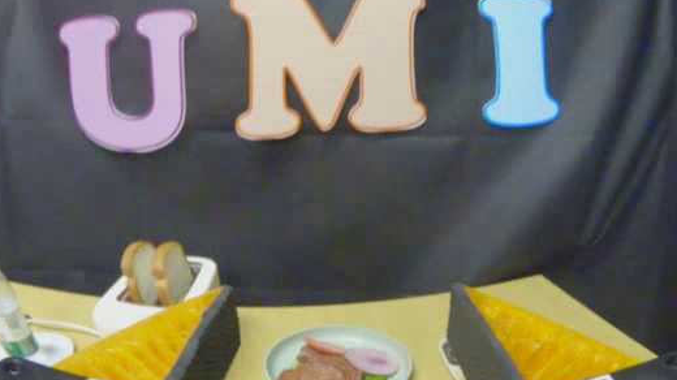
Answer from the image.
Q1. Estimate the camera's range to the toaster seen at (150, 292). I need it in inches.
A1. about 19.2 in

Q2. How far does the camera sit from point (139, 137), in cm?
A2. about 76.0 cm

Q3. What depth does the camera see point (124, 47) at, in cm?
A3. about 71.7 cm

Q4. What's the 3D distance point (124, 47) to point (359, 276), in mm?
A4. about 707 mm

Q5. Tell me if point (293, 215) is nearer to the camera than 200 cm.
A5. yes

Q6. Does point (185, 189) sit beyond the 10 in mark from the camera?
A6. yes

